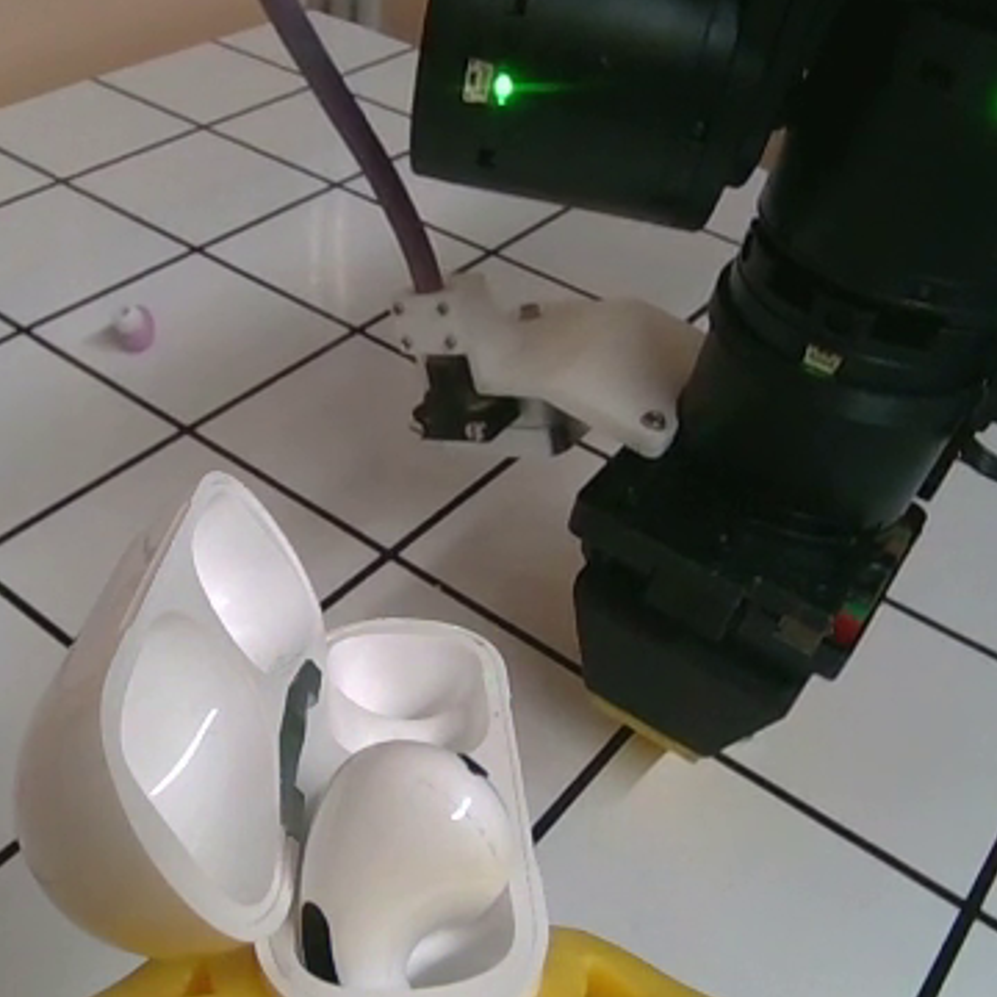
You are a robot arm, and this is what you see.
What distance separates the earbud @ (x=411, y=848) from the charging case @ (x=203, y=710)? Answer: 20 mm.
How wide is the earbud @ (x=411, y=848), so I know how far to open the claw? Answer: 14 mm.
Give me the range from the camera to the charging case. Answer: 83 mm.
